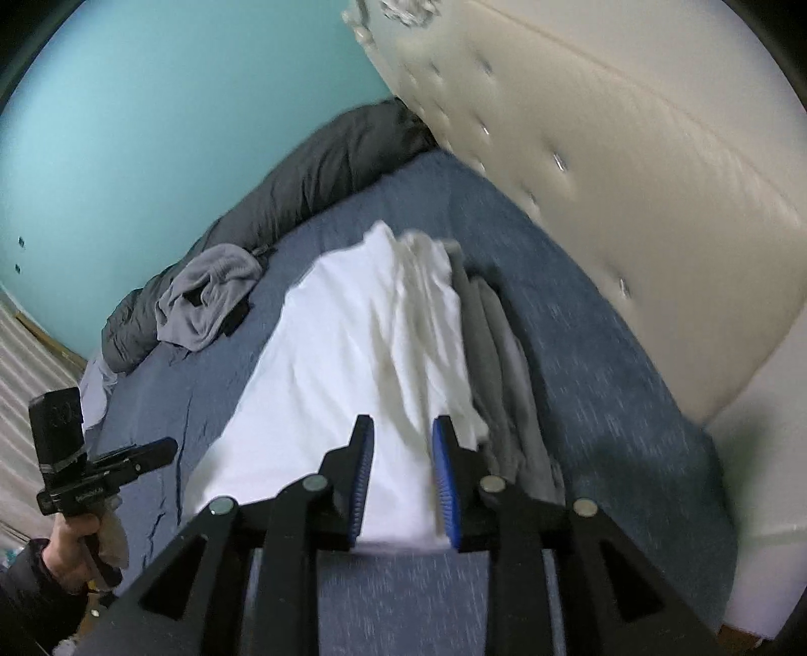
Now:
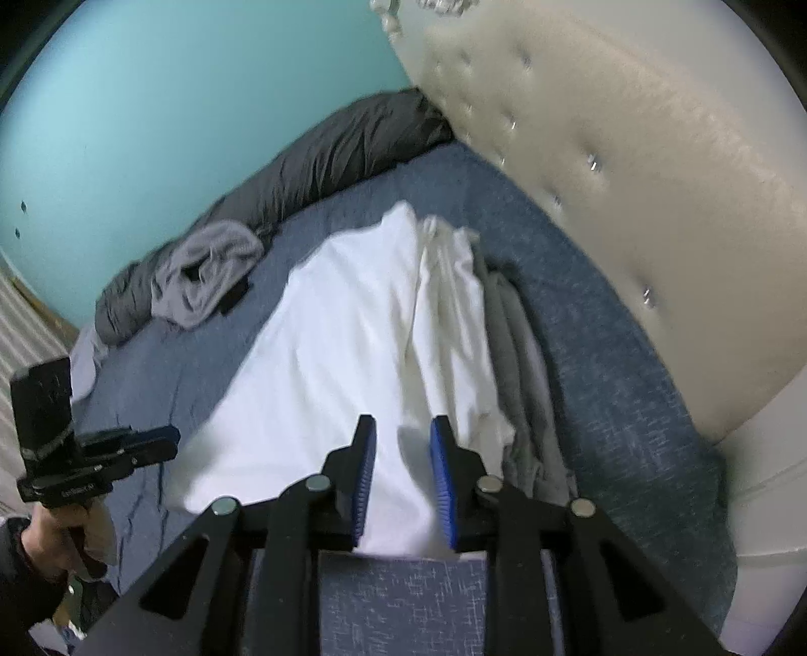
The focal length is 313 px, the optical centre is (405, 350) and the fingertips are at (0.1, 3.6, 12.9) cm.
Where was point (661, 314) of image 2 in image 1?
[637, 302]
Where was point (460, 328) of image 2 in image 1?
[436, 337]
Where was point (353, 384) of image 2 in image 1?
[342, 394]
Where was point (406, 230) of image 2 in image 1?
[384, 249]
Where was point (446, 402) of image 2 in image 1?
[420, 407]
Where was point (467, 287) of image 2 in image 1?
[443, 297]
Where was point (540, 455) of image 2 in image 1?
[523, 447]
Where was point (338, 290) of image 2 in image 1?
[328, 308]
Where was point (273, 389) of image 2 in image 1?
[275, 403]
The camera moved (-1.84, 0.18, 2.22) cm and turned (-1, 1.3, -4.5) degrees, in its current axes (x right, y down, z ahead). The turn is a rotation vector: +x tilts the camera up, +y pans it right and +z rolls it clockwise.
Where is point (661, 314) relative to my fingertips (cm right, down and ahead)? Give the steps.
In image 1: (637, 302)
Lens distortion: too large to triangulate
Depth ~ 20.6 cm
Right of the camera ~ 22.6 cm
Down from the camera ~ -3.2 cm
Offset = (right, down, depth) - fingertips = (22.6, -3.2, 20.6) - (0.1, 3.6, 12.9) = (22.5, -6.8, 7.7) cm
If I closed now, would that point be between the fingertips? no
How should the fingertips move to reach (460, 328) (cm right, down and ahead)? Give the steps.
In image 1: (436, 337)
Lens distortion: small
With the camera's turn undone = (436, 337) rotated by (1, -1.3, 4.5) degrees = (430, 334)
Parallax in x = 430 - 460 = -30 px
Pixels from centre = 430 - 405 = 25 px
Depth = (focal length * move right - pixels from centre * move ahead) / parallax = (313 * (-1.84) - 25 * 2.22) / (-30) = (-575.92 - 55.5) / (-30) = -631.42 / (-30) = 21.0 cm
Right of the camera = (x - centre x) * depth / focal length = (460 - 405) * 21.0 / 313 = 3.7 cm
Down from the camera = (y - centre y) * depth / focal length = (328 - 350) * 21.0 / 313 = -1.5 cm
Offset = (right, down, depth) - fingertips = (3.7, -1.5, 21.0) - (0.1, 3.6, 12.9) = (3.6, -5.1, 8.1) cm
If I closed now, would that point be between the fingertips? no
